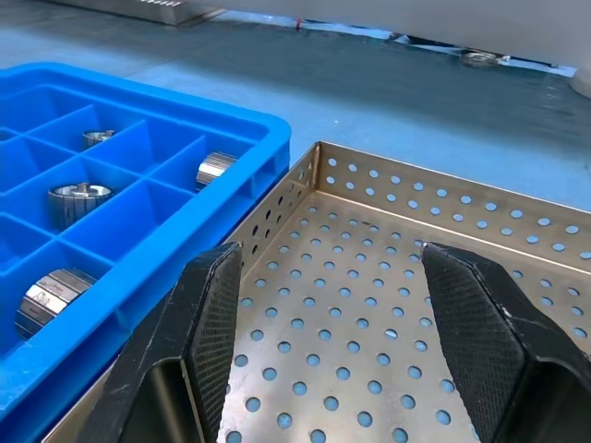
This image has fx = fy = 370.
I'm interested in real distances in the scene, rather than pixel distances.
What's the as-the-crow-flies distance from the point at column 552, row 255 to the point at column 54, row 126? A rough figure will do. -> Looks like 338 millimeters.
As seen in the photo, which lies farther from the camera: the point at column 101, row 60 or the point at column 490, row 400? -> It's the point at column 101, row 60.
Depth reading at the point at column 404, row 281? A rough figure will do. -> Around 206 millimeters.
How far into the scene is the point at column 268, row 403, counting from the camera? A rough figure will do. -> The point at column 268, row 403 sits about 152 millimeters away.
